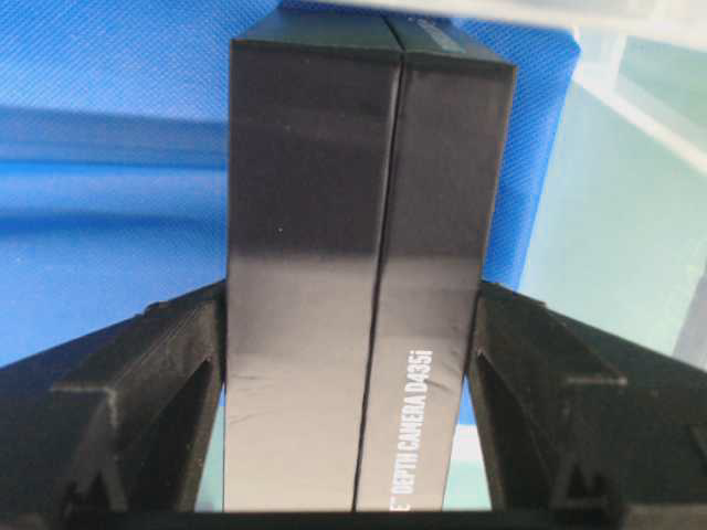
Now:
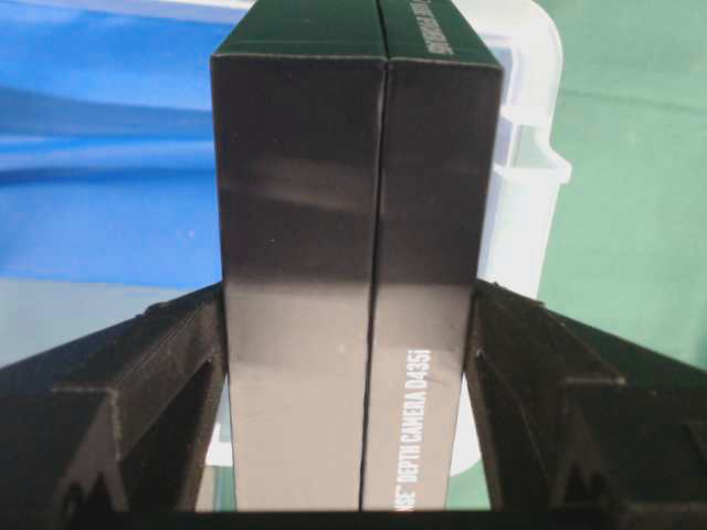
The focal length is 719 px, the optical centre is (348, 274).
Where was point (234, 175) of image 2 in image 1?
moved
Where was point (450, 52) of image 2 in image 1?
moved
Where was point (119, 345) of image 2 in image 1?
on the gripper
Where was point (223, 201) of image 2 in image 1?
moved
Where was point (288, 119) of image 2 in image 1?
moved
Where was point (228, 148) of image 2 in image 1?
moved
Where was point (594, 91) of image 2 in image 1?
out of view
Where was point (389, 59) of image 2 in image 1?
moved
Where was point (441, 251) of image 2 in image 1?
moved
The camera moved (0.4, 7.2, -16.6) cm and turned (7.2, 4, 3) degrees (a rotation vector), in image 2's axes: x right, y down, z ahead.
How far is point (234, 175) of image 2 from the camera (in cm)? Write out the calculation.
Same point in image 1: it moved, so can't triangulate
Depth ≈ 12.7 cm
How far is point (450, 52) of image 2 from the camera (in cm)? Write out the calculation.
Same point in image 1: it moved, so can't triangulate
Depth ≈ 12.3 cm
